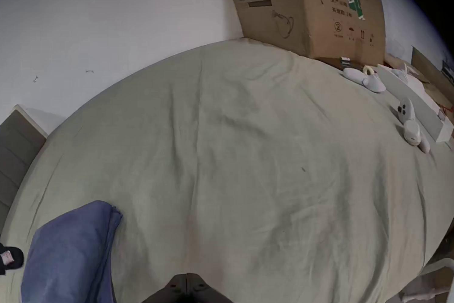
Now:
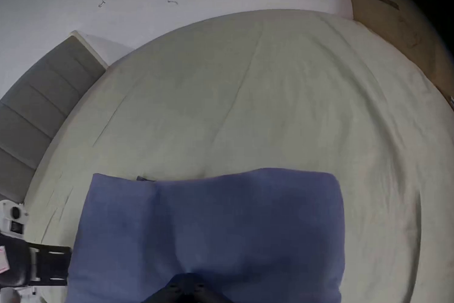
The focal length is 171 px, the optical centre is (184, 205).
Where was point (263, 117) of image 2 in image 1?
[107, 176]
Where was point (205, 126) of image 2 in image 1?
[84, 189]
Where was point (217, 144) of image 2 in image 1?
[86, 199]
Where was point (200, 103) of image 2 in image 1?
[85, 174]
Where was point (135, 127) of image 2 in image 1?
[56, 196]
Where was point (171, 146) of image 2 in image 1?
[70, 205]
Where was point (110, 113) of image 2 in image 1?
[45, 185]
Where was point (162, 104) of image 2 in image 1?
[69, 177]
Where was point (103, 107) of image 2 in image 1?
[41, 180]
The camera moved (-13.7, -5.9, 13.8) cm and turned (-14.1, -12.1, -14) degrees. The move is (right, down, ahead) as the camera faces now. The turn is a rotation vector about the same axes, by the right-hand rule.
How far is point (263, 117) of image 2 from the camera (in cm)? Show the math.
Same point in image 1: (107, 176)
Lens distortion: too large to triangulate
Depth by eye: about 15.3 cm
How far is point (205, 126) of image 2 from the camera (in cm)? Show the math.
Same point in image 1: (84, 189)
Lens distortion: too large to triangulate
Depth by eye: about 18.2 cm
